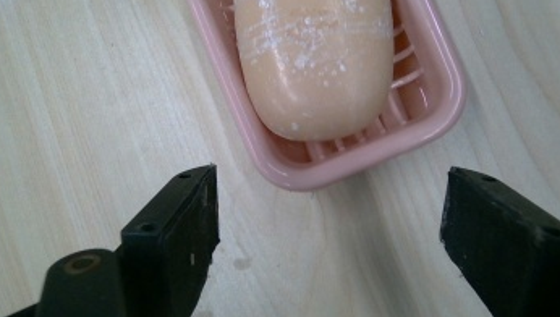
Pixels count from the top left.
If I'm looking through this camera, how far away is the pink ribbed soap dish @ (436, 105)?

About 12.7 cm.

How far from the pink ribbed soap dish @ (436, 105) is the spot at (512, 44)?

About 5.9 cm.

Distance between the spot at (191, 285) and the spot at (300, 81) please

About 7.3 cm.

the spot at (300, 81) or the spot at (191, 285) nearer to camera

The spot at (191, 285).

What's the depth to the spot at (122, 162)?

About 17.7 cm.

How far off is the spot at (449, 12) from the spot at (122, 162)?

About 17.0 cm.

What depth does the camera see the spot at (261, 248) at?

About 16.5 cm.

